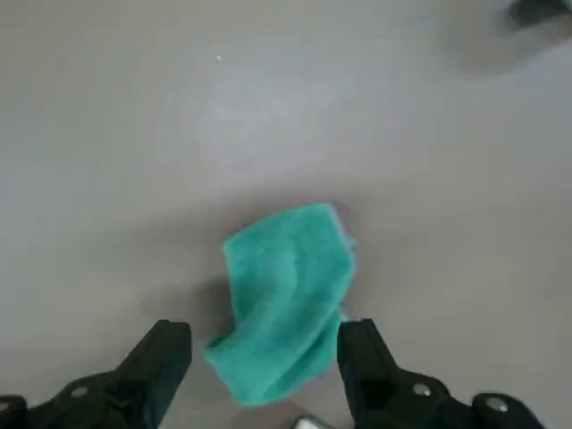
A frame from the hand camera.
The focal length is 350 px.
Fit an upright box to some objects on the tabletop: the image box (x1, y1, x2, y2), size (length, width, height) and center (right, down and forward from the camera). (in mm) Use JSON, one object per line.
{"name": "teal cloth", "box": [206, 204, 355, 406], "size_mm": [146, 93, 47], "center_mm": [-4, 65, 257]}

